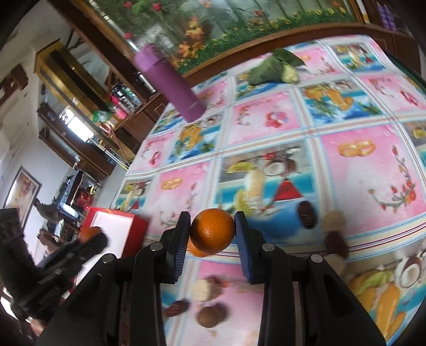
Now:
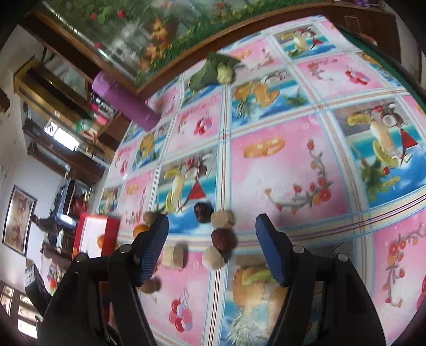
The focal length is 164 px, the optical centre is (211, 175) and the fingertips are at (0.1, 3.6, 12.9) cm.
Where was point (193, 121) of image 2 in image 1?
[259, 113]
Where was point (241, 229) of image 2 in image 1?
[350, 232]
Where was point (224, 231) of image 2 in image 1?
[339, 235]
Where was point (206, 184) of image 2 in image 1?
[301, 182]
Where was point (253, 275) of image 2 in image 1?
[364, 282]
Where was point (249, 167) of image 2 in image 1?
[348, 165]
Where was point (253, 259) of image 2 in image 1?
[366, 264]
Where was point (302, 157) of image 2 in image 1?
[391, 161]
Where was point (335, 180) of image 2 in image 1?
[416, 183]
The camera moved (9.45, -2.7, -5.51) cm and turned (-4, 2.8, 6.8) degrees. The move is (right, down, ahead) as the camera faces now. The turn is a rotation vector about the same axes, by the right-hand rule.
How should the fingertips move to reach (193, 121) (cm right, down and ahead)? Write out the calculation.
Match in image 1: (259, 113)
Lens distortion: too large to triangulate
Estimated depth ≈ 31.9 cm
Right of the camera ≈ -3.6 cm
Down from the camera ≈ -11.1 cm
Offset = (right, down, depth) - fingertips = (-3.6, -11.1, 31.9) - (0.1, 3.6, 12.9) = (-3.7, -14.7, 19.0) cm
If I closed now, would that point be between the fingertips? no
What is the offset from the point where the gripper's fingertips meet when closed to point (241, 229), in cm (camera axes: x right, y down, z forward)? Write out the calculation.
Match in image 1: (350, 232)
Lens distortion: too large to triangulate
Estimated depth ≈ 16.3 cm
Right of the camera ≈ 3.2 cm
Down from the camera ≈ 5.6 cm
Offset = (right, down, depth) - fingertips = (3.2, 5.6, 16.3) - (0.1, 3.6, 12.9) = (3.1, 2.0, 3.4) cm
If I closed now, would that point be between the fingertips? no
